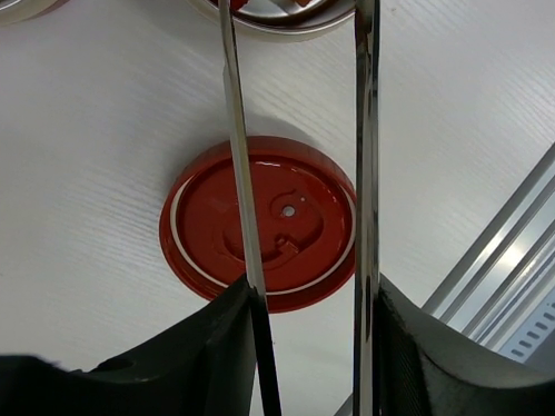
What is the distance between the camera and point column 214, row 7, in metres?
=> Somewhere near 0.186 metres.
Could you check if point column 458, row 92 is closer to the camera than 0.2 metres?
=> No.
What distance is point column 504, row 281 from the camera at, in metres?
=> It's 0.340 metres away.
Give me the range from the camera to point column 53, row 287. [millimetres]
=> Estimated at 271 millimetres.
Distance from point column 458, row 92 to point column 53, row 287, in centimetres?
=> roughly 27.7 centimetres
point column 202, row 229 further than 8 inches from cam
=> Yes.
